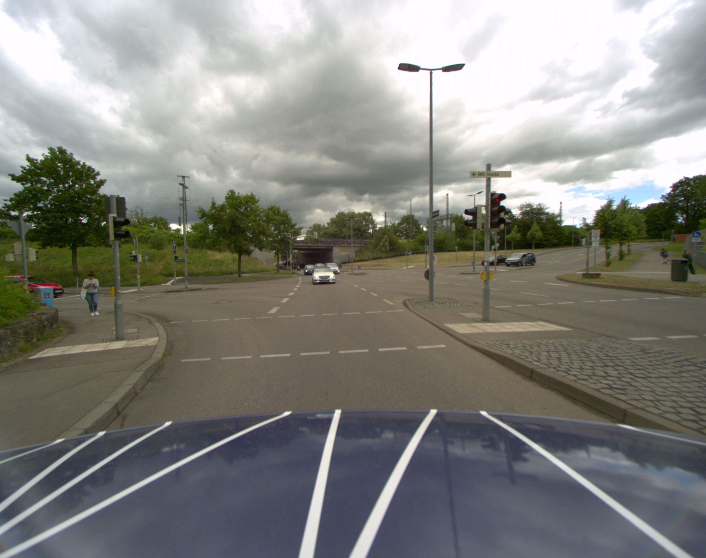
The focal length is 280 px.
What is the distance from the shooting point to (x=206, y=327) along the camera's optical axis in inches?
336

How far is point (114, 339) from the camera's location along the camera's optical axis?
6971 mm

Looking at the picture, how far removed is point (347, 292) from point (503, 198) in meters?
9.94

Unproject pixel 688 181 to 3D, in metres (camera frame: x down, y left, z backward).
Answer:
(-22.27, -75.73, -67.49)

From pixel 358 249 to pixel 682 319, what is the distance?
212ft

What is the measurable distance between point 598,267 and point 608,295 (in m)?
22.0

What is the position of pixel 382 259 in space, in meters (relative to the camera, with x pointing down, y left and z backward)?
(-4.38, -6.36, -62.30)

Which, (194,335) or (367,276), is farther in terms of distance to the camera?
(367,276)

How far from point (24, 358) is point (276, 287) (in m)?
17.3

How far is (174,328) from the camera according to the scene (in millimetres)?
8357

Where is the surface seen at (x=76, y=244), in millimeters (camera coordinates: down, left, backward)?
(-3341, 27083, -26073)

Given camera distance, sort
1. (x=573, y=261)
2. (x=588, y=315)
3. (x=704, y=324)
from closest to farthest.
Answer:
(x=704, y=324) < (x=588, y=315) < (x=573, y=261)

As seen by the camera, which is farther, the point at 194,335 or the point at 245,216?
the point at 245,216

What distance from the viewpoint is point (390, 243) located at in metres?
69.6

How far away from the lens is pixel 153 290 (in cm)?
2212

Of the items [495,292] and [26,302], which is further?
[495,292]

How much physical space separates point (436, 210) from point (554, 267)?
97.8 feet

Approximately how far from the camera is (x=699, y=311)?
790 cm

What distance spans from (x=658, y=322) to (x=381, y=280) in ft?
56.7

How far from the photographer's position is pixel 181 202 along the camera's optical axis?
170 ft

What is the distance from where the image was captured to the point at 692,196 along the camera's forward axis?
6685cm

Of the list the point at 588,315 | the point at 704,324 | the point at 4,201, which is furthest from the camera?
the point at 4,201

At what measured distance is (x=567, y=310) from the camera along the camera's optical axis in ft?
28.6
